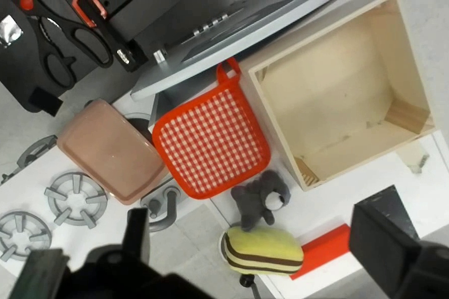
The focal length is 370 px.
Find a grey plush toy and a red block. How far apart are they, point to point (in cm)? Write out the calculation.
Grey plush toy: at (258, 199), depth ≈ 39.9 cm
Red block: at (324, 249), depth ≈ 44.5 cm
Gap in the image plane ≈ 10.8 cm
Depth gap = 44.5 − 39.9 = 4.6 cm
Distance = √(gap in the image plane² + depth gap²) = √(10.8² + 4.6²) = 11.7 cm
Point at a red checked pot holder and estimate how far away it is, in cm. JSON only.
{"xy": [212, 144], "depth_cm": 39.7}
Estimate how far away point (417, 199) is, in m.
0.424
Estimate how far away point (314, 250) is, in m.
0.447
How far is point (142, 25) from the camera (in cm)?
47.0
